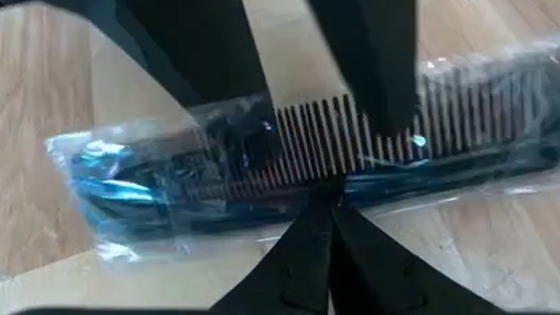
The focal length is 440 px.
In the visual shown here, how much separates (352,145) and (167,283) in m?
0.06

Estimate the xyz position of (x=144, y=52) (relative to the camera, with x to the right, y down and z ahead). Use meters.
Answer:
(-0.031, -0.025, 0.103)

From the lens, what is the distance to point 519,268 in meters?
0.09

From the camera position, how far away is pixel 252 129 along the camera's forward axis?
0.10m

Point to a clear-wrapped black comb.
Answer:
(343, 156)

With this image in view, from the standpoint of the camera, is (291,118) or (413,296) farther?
(291,118)

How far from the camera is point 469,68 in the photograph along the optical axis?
98mm

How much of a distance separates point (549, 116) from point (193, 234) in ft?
0.29

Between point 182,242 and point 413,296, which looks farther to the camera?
point 182,242

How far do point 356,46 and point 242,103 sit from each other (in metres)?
0.04

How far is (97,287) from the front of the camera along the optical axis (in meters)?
0.11

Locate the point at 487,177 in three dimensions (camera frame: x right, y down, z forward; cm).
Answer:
(4.9, 0.5, 10.3)

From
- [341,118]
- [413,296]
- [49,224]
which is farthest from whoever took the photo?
[49,224]

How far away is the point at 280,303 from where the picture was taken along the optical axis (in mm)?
60

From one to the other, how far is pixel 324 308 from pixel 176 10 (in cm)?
7.9

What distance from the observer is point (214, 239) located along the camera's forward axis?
11.0 cm

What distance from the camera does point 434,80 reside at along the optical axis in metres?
0.10

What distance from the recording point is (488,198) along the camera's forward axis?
10.1cm
